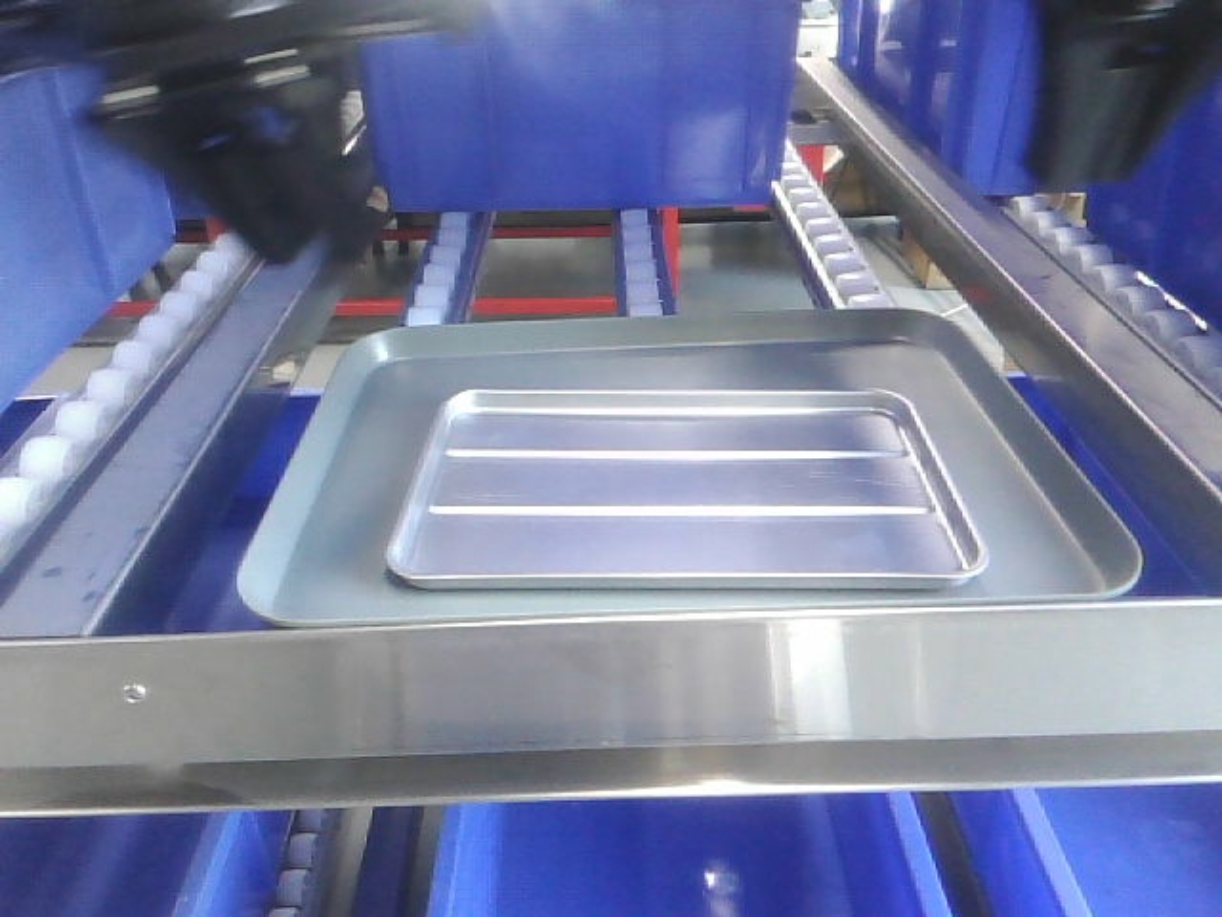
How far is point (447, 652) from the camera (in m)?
0.336
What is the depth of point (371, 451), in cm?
47.1
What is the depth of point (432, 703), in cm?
51.1
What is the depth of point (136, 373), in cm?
57.8
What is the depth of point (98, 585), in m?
0.363
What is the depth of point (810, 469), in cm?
44.1
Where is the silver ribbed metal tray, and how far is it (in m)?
(505, 488), 0.433 m
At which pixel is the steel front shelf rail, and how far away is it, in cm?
(841, 700), 35.4 cm
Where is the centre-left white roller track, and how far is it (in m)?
(443, 285), 0.674 m
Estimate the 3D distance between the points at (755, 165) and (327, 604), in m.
0.528
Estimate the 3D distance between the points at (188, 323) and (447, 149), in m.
0.244
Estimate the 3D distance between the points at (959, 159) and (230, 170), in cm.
64.0
